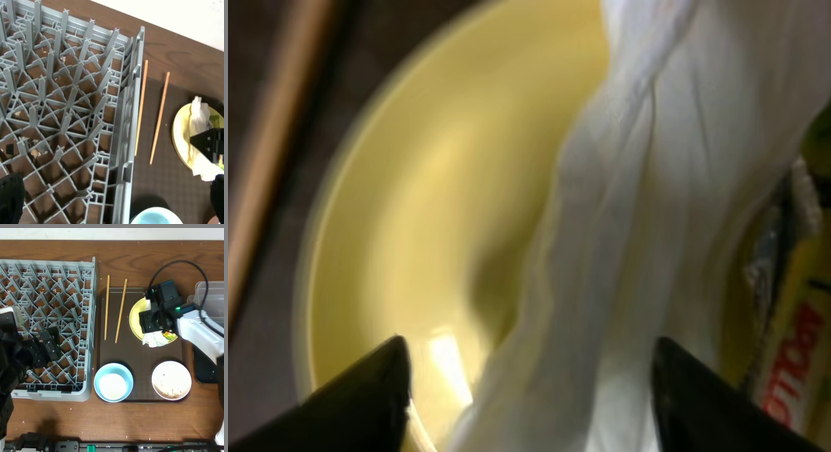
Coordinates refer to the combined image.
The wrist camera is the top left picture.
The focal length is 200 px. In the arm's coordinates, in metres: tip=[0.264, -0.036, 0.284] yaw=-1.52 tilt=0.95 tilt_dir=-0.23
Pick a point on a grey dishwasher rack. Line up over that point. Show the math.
Grey dishwasher rack: at (42, 93)
Going straight down, the gripper lands at: (56, 200)
Offset right in the image ≈ -0.049 m
Offset up in the image ≈ 0.175 m
Image right, in the arm's axes = (cos(yaw), sin(yaw)) = (cos(-1.52), sin(-1.52)) = (0.051, -0.999)
Image up, in the arm's axes = (-sin(yaw), cos(yaw)) = (0.999, 0.051)
Move = offset right × image right + offset up × image up = -0.049 × (0.051, -0.999) + 0.175 × (0.999, 0.051) = (0.172, 0.058) m
New position = tip + move = (0.264, -0.036) + (0.172, 0.058) = (0.436, 0.022) m
Distance to move = √(0.172² + 0.058²) = 0.182 m
Already lined up (within 0.02 m)? 0.182 ≥ 0.02, so no
